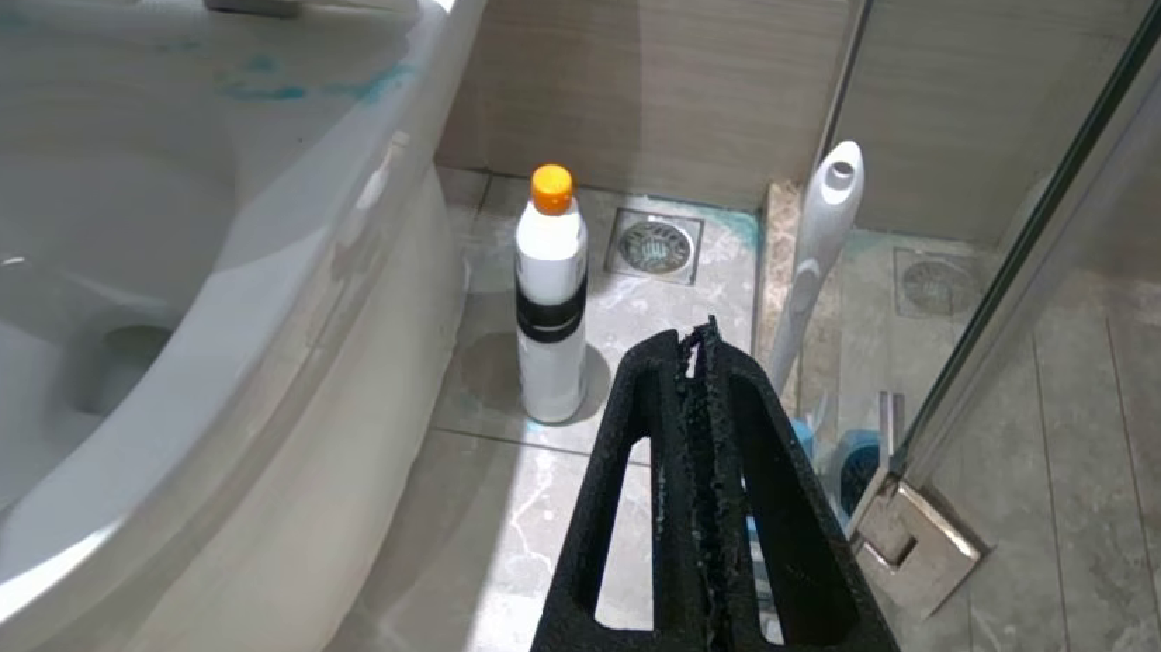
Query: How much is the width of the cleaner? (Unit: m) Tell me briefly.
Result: Roughly 0.060 metres.
